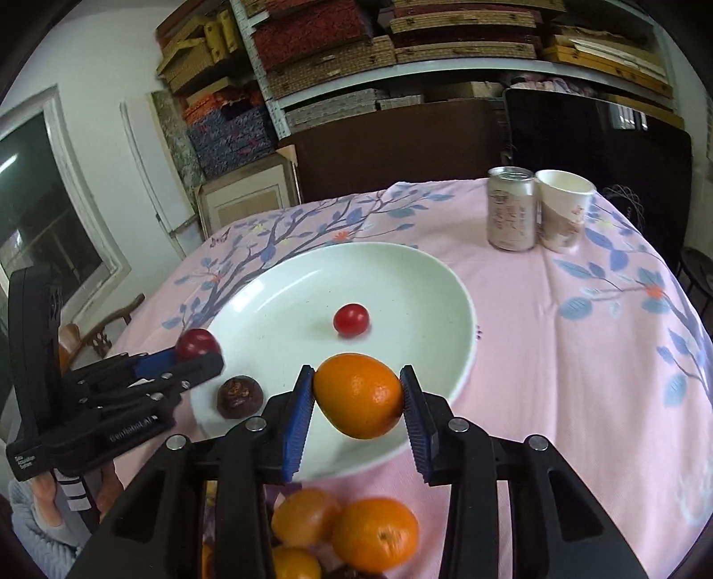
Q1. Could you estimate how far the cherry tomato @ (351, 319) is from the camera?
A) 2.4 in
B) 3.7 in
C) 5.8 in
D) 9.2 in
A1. D) 9.2 in

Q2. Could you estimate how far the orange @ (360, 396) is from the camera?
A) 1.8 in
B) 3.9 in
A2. B) 3.9 in

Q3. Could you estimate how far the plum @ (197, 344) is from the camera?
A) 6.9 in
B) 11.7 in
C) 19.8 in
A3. A) 6.9 in

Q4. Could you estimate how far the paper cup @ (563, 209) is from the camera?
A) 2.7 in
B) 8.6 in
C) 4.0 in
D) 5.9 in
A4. B) 8.6 in

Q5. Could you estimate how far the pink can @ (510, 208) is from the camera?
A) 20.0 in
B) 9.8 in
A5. B) 9.8 in

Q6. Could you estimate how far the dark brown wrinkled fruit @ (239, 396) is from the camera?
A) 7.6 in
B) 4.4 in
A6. A) 7.6 in

